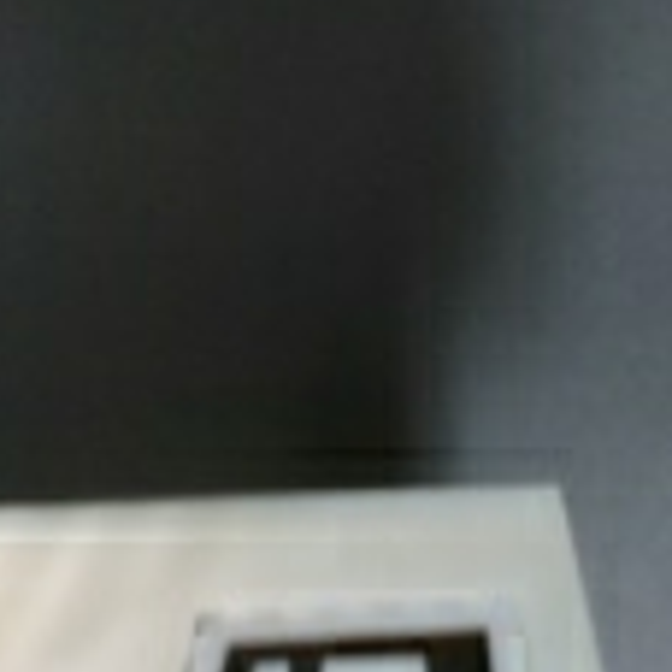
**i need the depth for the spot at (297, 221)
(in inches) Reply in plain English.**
The spot at (297, 221) is at a depth of 4.1 in.

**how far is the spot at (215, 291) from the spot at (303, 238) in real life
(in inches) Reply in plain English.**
The straight-line distance between the spot at (303, 238) and the spot at (215, 291) is 0.4 in.

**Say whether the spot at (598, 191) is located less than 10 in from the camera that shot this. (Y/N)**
Y

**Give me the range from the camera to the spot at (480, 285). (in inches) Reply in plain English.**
The spot at (480, 285) sits 4.1 in from the camera.

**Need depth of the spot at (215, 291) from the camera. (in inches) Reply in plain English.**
The camera sees the spot at (215, 291) at a depth of 4.2 in.

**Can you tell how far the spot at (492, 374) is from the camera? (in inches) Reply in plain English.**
The camera's distance to the spot at (492, 374) comes out to 4.2 in.

